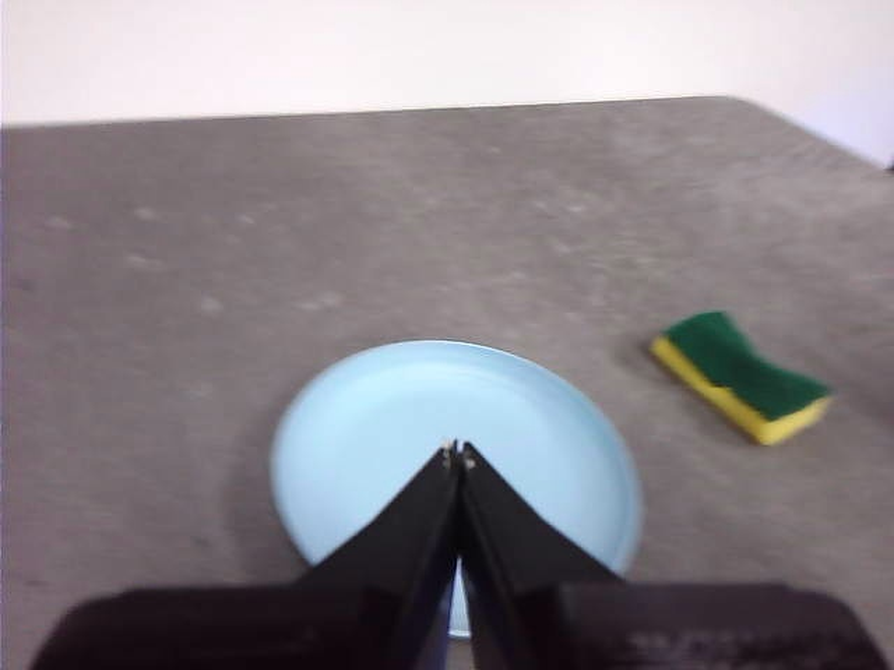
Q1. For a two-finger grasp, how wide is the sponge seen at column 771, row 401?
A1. About 4.6 centimeters, judging by the image.

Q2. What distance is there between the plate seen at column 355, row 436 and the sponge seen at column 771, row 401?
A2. Around 27.0 centimeters.

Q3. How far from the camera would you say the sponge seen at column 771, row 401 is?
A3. That's 41.7 centimeters.

